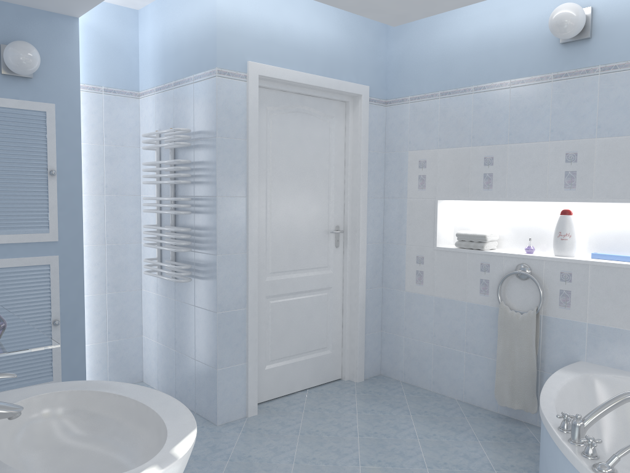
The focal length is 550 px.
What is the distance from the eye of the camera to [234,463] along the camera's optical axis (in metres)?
2.74

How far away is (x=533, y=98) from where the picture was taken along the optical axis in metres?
3.17

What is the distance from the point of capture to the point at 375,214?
399 centimetres

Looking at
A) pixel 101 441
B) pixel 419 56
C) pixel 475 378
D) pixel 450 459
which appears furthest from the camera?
pixel 419 56

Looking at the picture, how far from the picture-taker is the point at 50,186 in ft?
10.6

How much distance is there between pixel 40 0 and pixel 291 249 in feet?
6.67

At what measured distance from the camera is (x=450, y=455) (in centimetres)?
285

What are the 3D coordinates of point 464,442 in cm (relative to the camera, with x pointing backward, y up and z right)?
(-300, -113, 82)

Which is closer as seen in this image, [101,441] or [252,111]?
[101,441]

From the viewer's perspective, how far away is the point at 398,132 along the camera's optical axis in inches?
154

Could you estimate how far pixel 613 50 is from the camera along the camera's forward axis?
2.84 meters

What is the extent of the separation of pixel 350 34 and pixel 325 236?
139 cm

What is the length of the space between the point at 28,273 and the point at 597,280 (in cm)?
321

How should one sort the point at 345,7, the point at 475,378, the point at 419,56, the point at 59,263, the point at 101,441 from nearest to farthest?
the point at 101,441, the point at 345,7, the point at 59,263, the point at 475,378, the point at 419,56

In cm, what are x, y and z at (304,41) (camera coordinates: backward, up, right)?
(-344, 123, -6)

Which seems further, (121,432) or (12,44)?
(12,44)

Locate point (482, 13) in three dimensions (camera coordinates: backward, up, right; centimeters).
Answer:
(-339, 138, 104)

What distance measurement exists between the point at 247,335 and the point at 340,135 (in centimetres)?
154

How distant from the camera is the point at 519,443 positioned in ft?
9.83

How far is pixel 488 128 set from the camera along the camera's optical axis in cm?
339

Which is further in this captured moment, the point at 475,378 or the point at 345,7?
the point at 475,378

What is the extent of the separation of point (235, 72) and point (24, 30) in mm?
1218

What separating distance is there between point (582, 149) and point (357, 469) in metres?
2.07
